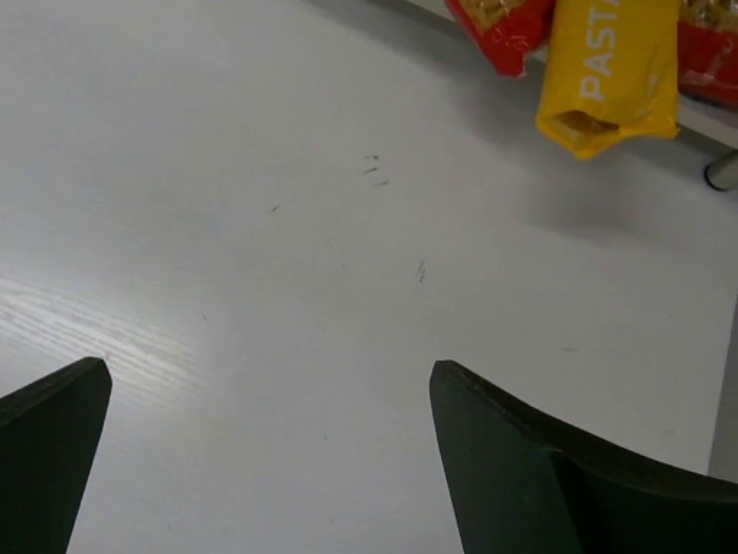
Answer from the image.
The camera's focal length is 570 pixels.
Question: Which way to the long yellow packet at (611, 68) from the tool tip, left or right?
Answer: Pretty sure it's right.

Question: Along the direction of approach, how far does the long yellow packet at (611, 68) lie ahead of the tips? No need to be exact.
Answer: Approx. 22 centimeters.

